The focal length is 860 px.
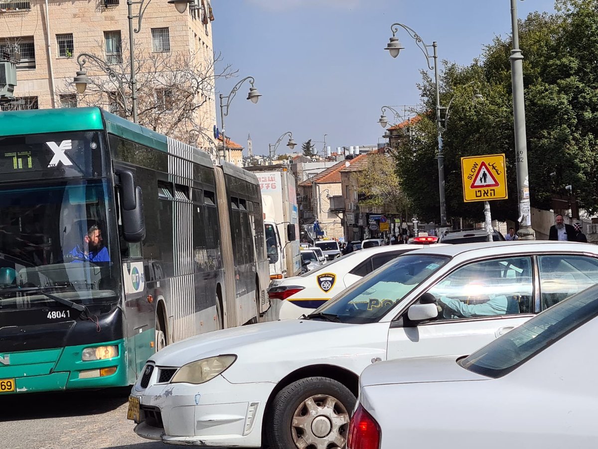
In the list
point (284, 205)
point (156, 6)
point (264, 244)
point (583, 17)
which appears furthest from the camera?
point (156, 6)

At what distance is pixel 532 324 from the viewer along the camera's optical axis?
3824 mm

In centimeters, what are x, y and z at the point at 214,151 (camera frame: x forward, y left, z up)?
(6184, 607, 525)

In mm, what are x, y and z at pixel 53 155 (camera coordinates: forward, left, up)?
(9023, 2573, 718)

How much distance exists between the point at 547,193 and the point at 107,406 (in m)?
35.2

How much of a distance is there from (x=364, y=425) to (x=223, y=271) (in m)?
11.3

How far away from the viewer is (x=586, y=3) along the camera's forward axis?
36.9 meters

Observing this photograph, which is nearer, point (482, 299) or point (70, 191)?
point (482, 299)

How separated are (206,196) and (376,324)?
822cm

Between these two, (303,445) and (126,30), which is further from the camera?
(126,30)

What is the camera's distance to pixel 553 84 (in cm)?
3925

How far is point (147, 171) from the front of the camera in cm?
1062

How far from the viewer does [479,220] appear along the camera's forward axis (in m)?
53.8

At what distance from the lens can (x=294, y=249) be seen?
29.9 meters

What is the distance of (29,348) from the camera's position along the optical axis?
8.70m

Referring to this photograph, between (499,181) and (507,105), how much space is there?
91.2 feet

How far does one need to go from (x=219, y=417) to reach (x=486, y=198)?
14083 millimetres

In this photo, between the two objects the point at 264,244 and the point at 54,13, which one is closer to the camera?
the point at 264,244

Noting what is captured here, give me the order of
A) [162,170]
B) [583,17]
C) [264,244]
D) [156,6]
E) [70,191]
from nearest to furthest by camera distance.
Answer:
[70,191] → [162,170] → [264,244] → [583,17] → [156,6]

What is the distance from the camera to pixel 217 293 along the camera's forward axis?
13914mm

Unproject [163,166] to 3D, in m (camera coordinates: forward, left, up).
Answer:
(11.42, 1.80, 0.76)

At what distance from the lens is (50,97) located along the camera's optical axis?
52.9 meters

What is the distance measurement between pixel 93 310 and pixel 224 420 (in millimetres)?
3615
